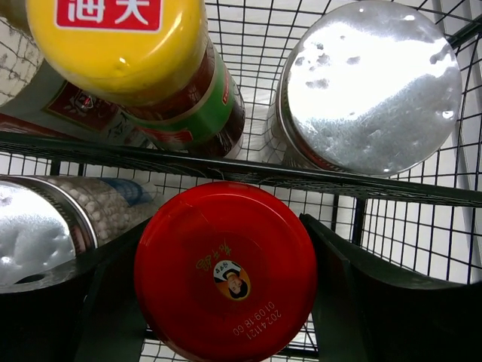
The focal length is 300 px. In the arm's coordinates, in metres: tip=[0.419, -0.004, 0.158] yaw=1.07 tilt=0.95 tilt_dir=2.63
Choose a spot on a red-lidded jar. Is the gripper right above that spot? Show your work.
Red-lidded jar: pixel (224, 271)
Where the gripper would land: (232, 221)
Offset right in the picture ≈ 0.000 m
Offset up in the picture ≈ -0.013 m
Picture right, in the arm's axes = (cos(yaw), sin(yaw)) = (cos(1.07), sin(1.07)) = (0.480, 0.877)
Picture up, in the arm's axes = (-sin(yaw), cos(yaw)) = (-0.877, 0.480)
Move = offset right × picture right + offset up × picture up = 0.000 × (0.480, 0.877) + (-0.013) × (-0.877, 0.480) = (0.011, -0.006) m
New position = tip + move = (0.419, -0.004) + (0.011, -0.006) = (0.430, -0.010) m
Length of the move = √(0.011² + (-0.006)²) = 0.013 m
Lined up (within 0.02 m)? 0.013 < 0.02, so yes
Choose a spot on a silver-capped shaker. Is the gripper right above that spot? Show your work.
Silver-capped shaker: pixel (367, 99)
Where the gripper would land: (232, 221)
Offset right in the picture ≈ 0.045 m
Offset up in the picture ≈ 0.041 m
Picture right, in the arm's axes = (cos(yaw), sin(yaw)) = (cos(1.07), sin(1.07)) = (0.480, 0.877)
Picture up, in the arm's axes = (-sin(yaw), cos(yaw)) = (-0.877, 0.480)
Move = offset right × picture right + offset up × picture up = 0.045 × (0.480, 0.877) + 0.041 × (-0.877, 0.480) = (-0.014, 0.059) m
New position = tip + move = (0.419, -0.004) + (-0.014, 0.059) = (0.405, 0.055) m
Length of the move = √((-0.014)² + 0.059²) = 0.061 m
Lined up (within 0.02 m)? 0.061 ≥ 0.02, so no
